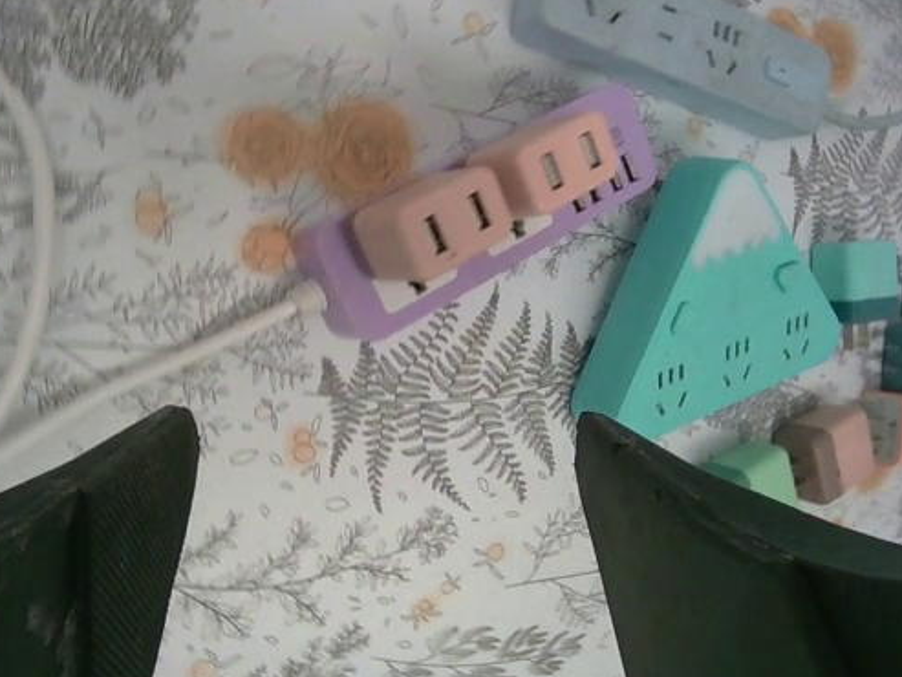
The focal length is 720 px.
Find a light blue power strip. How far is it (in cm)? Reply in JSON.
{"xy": [719, 313], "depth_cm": 32.5}
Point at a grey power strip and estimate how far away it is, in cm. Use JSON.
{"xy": [597, 10], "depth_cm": 30.3}
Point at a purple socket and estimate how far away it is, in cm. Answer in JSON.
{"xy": [370, 308], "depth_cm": 26.7}
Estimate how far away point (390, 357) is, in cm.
30.6
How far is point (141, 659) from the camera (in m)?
0.118
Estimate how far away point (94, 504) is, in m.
0.099
